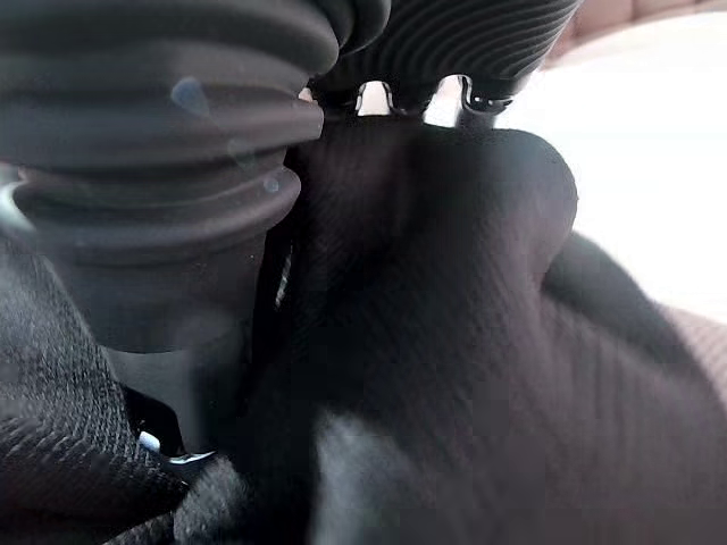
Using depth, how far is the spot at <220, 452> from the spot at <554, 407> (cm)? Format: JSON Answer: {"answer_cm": 6.0}
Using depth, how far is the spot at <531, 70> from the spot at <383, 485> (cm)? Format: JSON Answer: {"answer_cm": 11.0}
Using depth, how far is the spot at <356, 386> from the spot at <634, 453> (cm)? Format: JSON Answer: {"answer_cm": 4.9}
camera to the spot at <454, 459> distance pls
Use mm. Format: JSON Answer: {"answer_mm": 53}
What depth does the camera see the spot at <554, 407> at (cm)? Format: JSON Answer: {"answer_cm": 6.1}
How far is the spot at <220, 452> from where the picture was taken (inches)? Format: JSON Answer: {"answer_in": 2.7}
